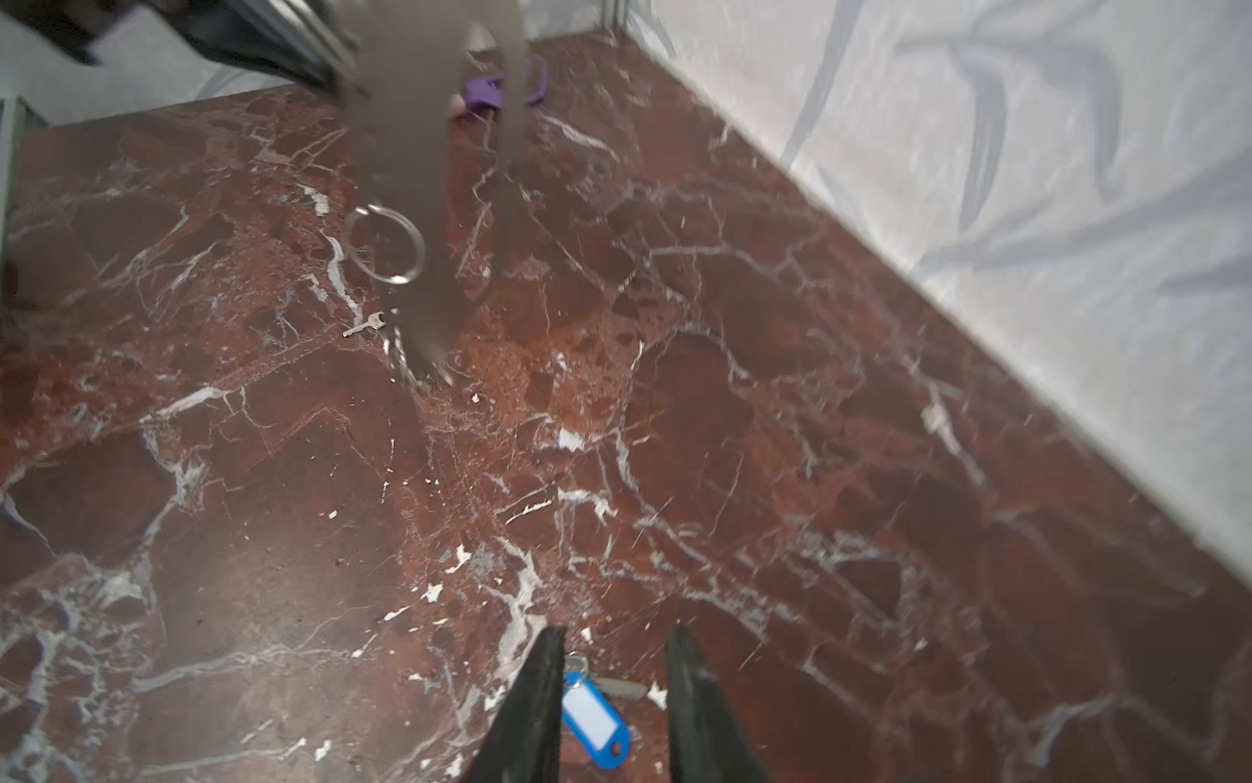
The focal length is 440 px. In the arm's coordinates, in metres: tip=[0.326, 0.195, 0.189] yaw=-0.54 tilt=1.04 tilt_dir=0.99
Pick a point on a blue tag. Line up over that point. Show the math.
Blue tag: at (589, 713)
Where the gripper would land: (585, 678)
Offset right in the picture ≈ 0.003 m
Offset up in the picture ≈ -0.016 m
Picture right, in the arm's axes = (cos(yaw), sin(yaw)) = (cos(-0.54), sin(-0.54)) = (0.858, -0.514)
Picture up, in the arm's axes = (-sin(yaw), cos(yaw)) = (0.514, 0.858)
Move = offset right × picture right + offset up × picture up = 0.003 × (0.858, -0.514) + (-0.016) × (0.514, 0.858) = (-0.006, -0.015) m
New position = tip + move = (0.326, 0.195) + (-0.006, -0.015) = (0.320, 0.180) m
Distance to move = √((-0.006)² + (-0.015)²) = 0.016 m
Lined up before the move (within 0.02 m)? 0.016 < 0.02, so yes
